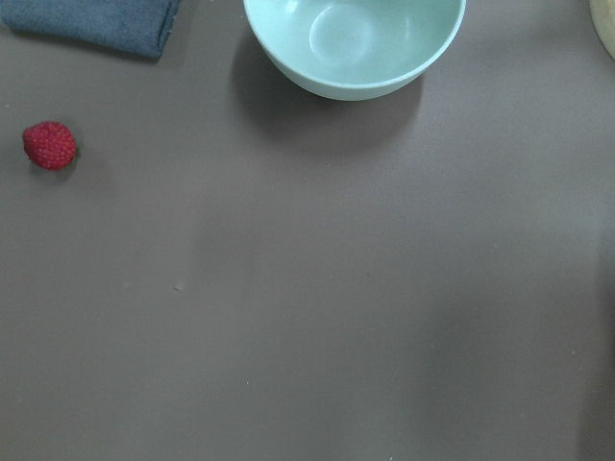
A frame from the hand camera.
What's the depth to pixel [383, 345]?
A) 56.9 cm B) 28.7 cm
B)
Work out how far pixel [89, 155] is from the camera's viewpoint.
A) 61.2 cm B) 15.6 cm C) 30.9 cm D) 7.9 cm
C)
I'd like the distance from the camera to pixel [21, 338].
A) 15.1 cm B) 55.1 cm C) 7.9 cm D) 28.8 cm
D)
